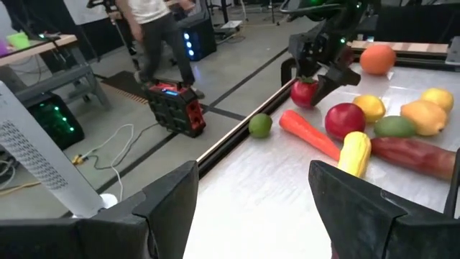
How far away does the yellow corn cob sit from the point where this was shot? No need to be exact.

36 cm

I'm curious how wide the round green fruit seen at (261, 121) is. No need to be exact.

5 cm

Is the breadth of the yellow fruit seen at (422, 111) smaller than 20 cm?

Yes

What's the depth of the round green fruit seen at (261, 121) in this frame? No need to be exact.

47 cm

